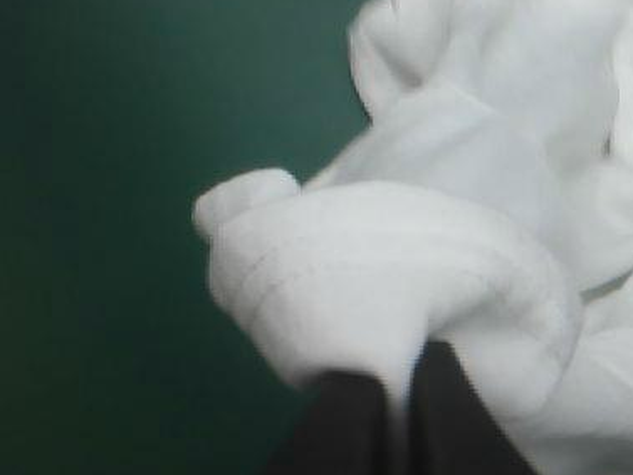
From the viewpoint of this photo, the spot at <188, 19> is 0.45 m away.
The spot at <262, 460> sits 0.40 m from the camera.
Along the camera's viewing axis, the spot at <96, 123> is 0.44 m out.
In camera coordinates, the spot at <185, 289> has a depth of 0.42 m.
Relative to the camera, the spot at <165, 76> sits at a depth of 0.44 m.
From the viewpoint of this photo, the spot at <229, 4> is 0.44 m away.
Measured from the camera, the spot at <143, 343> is 0.42 m away.
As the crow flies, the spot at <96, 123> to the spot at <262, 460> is 0.19 m.
